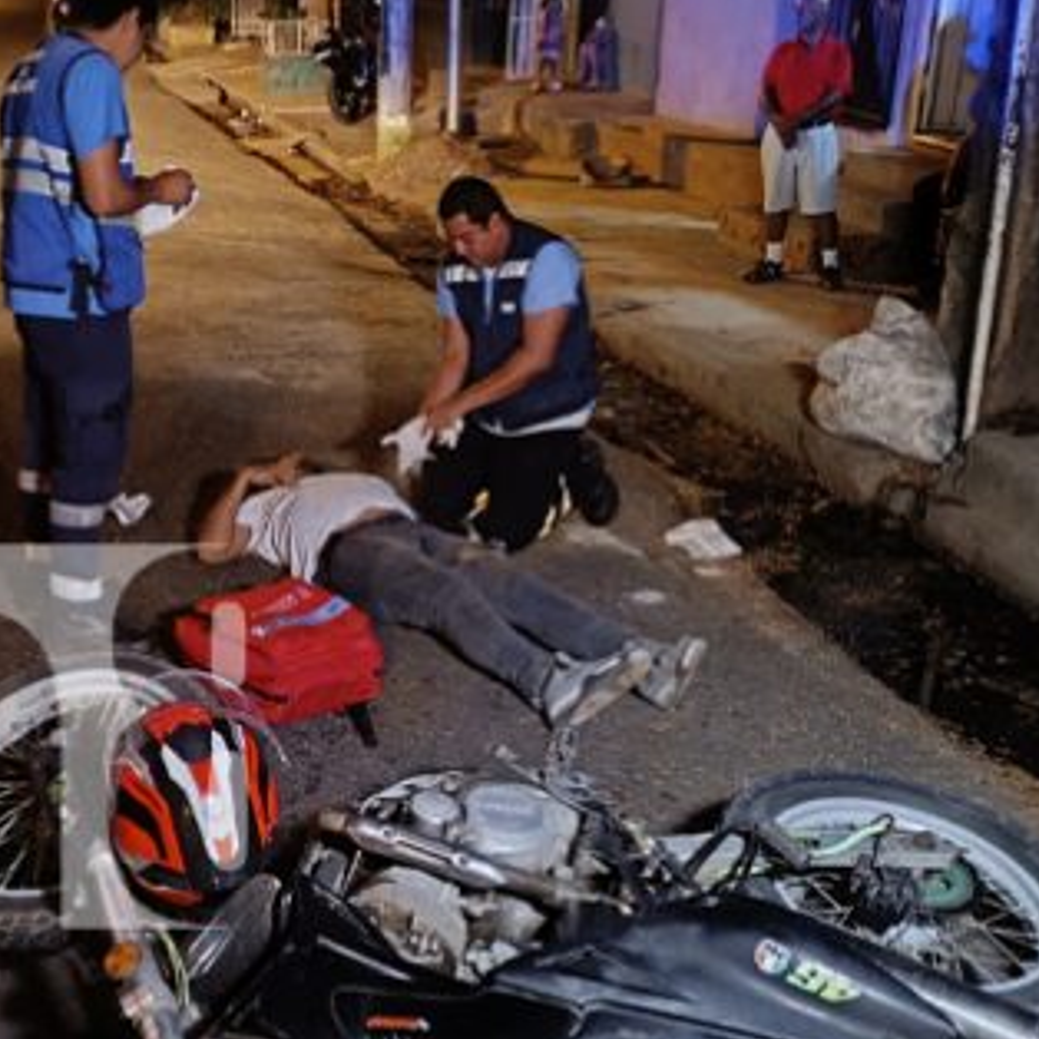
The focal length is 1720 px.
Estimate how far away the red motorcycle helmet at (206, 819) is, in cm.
303.3
